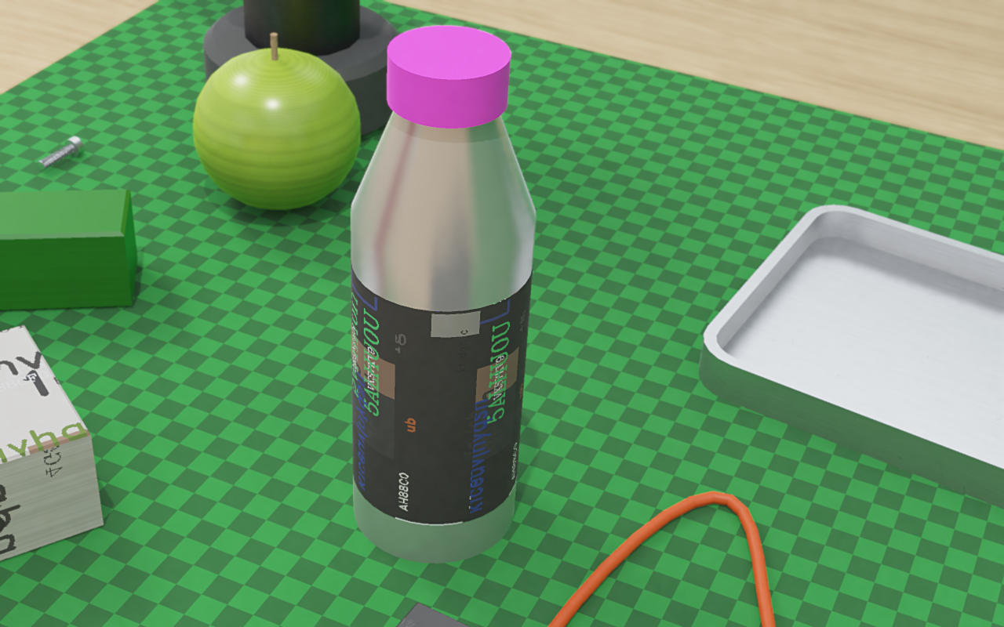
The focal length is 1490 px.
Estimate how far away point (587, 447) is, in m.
0.474
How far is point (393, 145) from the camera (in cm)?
36.8
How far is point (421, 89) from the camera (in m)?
0.353
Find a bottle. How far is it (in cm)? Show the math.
Location: (440, 303)
Endpoints: (351, 294), (530, 294)
Size in pixels = 530 - 351 = 179 px
Actual size ≈ 4.7 cm
Depth = focal length · actual size / size in pixels = 1490 · 4.7 / 179 = 39.1 cm
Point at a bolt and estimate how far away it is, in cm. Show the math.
Location: (69, 149)
Endpoints: (37, 165), (82, 143)
Size in pixels = √((82 - 37)² + (165 - 143)²) = 50 px
Actual size ≈ 2.1 cm
Depth = focal length · actual size / size in pixels = 1490 · 2.1 / 50 = 62.6 cm
